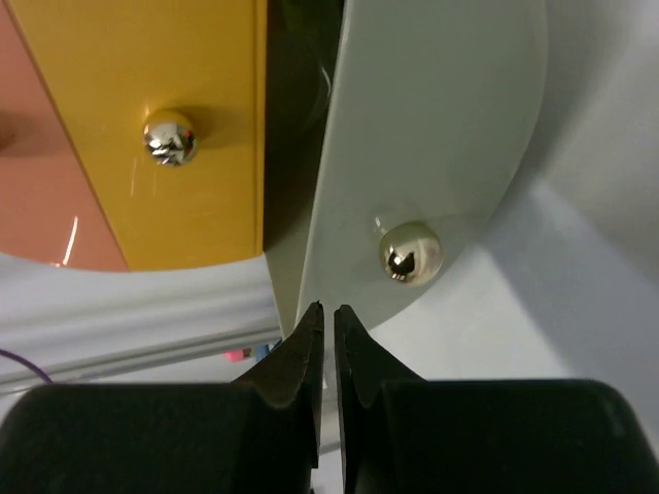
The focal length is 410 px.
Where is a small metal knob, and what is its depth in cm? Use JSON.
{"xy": [170, 139], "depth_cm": 16.0}
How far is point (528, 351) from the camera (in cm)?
17.9
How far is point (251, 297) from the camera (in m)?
0.86
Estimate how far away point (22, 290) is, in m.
0.67
